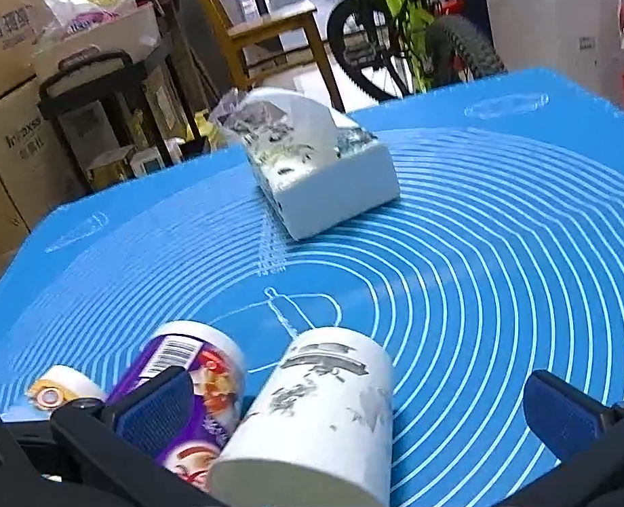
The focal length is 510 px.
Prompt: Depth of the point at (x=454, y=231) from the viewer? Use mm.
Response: It's about 325 mm away.

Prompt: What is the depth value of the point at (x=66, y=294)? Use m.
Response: Maybe 0.422 m.

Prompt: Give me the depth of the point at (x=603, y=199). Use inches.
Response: Roughly 11.8 in.

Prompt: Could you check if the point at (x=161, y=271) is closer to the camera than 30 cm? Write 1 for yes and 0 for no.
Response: 0

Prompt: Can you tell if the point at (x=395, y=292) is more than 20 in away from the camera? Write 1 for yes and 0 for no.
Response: 0

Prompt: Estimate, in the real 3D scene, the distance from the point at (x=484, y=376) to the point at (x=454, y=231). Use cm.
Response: ~12.5 cm

